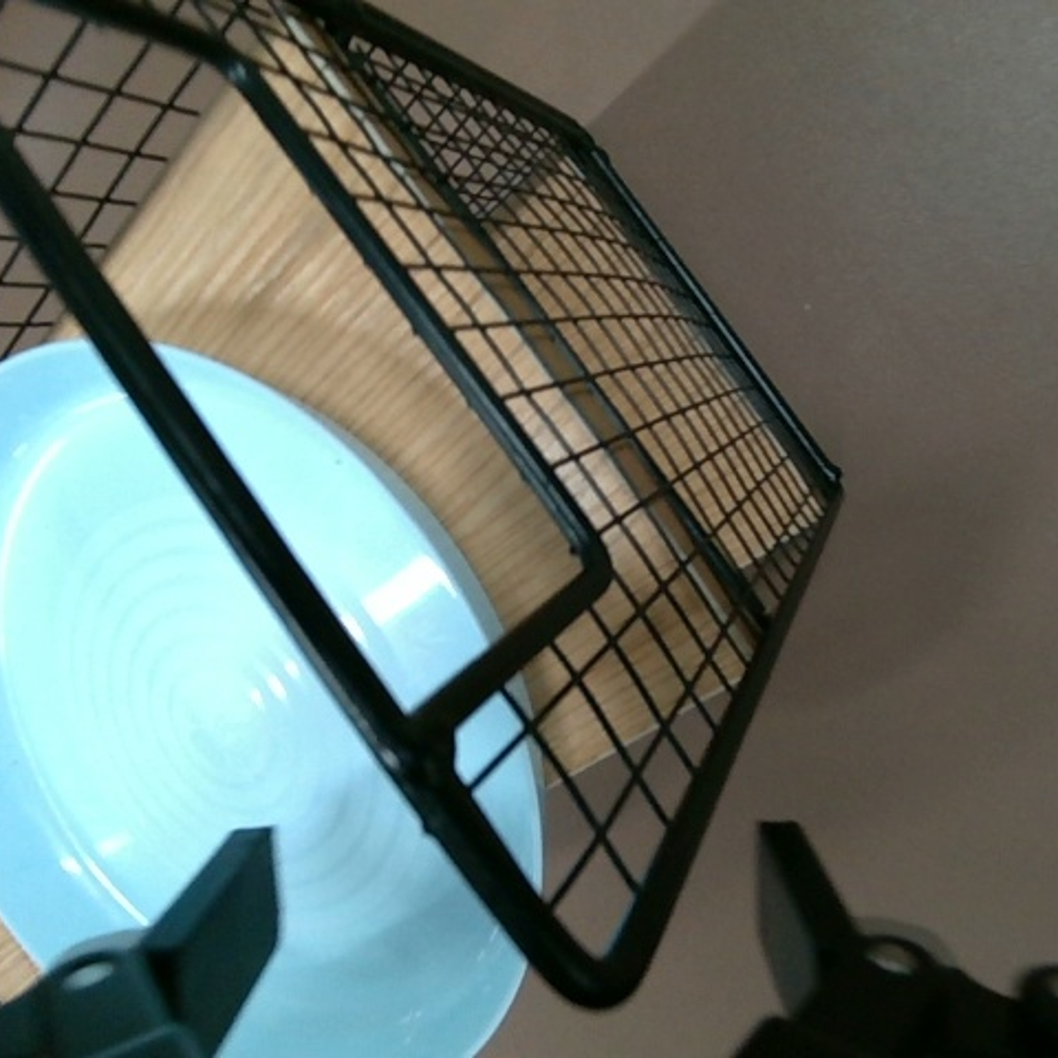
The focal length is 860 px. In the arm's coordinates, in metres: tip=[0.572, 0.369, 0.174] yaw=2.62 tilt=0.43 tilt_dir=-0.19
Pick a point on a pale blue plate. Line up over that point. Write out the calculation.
Pale blue plate: at (126, 686)
Where the gripper would land: (722, 585)
Error right in the picture ≈ -0.111 m
Error up in the picture ≈ 0.011 m, ignoring height (the point only appears below the landing spot because of the viewpoint)
Picture right, in the arm's axes = (cos(yaw), sin(yaw)) = (cos(2.62), sin(2.62)) = (-0.867, 0.498)
Picture up, in the arm's axes = (-sin(yaw), cos(yaw)) = (-0.498, -0.867)
Move = error right × picture right + error up × picture up = -0.111 × (-0.867, 0.498) + 0.011 × (-0.498, -0.867) = (0.091, -0.065) m
New position = tip + move = (0.572, 0.369) + (0.091, -0.065) = (0.663, 0.304) m
Length of the move = √(0.091² + (-0.065)²) = 0.112 m
Already lined up (within 0.02 m)? 0.112 ≥ 0.02, so no
